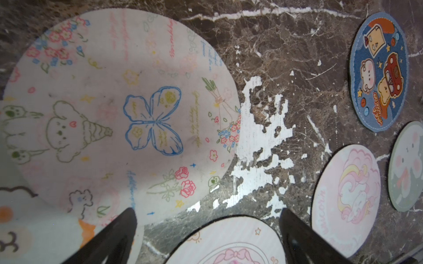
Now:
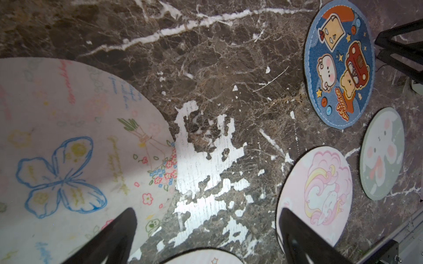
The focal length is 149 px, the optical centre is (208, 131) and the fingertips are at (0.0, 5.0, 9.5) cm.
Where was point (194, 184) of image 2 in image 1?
[250, 152]
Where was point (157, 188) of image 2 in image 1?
[222, 147]
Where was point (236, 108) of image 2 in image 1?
[291, 91]
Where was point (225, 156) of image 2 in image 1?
[277, 133]
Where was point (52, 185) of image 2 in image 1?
[146, 123]
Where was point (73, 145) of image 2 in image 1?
[167, 92]
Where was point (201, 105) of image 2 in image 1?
[264, 82]
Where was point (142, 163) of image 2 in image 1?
[214, 122]
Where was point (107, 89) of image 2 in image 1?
[198, 51]
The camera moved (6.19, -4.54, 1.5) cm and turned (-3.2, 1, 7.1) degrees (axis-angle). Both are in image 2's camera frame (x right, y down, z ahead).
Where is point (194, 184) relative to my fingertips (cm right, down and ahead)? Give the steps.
Same point in image 1: (250, 152)
Lens distortion: small
Corrected for the turn = (250, 152) rotated by (3.2, -1, -7.1) degrees = (249, 138)
Shift in x = 249 − 194 = 55 px
Pixels from centre = 249 − 208 = 41 px
Depth = (focal length × move right − pixels from centre × move ahead) / shift = (149 × 6.19 − 41 × 1.5) / 55 = (922.31 − 61.5) / 55 = 860.81 / 55 = 15.7 cm
Right of the camera ≈ -1.4 cm
Down from the camera ≈ 5.2 cm
Offset = (right, down, depth) − fingertips = (-1.4, 5.2, 15.7) − (0.0, 5.0, 9.5) = (-1.4, 0.2, 6.2) cm
Would closing now pinch that exact spot? no
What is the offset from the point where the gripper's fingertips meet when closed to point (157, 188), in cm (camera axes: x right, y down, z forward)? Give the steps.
Same point in image 1: (222, 147)
Lens distortion: small
Corrected for the turn = (222, 147) rotated by (3.2, -1, -7.1) degrees = (221, 137)
Shift in x = 221 − 157 = 64 px
Pixels from centre = 221 − 208 = 13 px
Depth = (focal length × move right − pixels from centre × move ahead) / shift = (149 × 6.19 − 13 × 1.5) / 64 = (922.31 − 19.5) / 64 = 902.81 / 64 = 14.1 cm
Right of the camera ≈ -4.8 cm
Down from the camera ≈ 5.1 cm
Offset = (right, down, depth) − fingertips = (-4.8, 5.1, 14.1) − (0.0, 5.0, 9.5) = (-4.8, 0.1, 4.6) cm
Would closing now pinch that exact spot? no
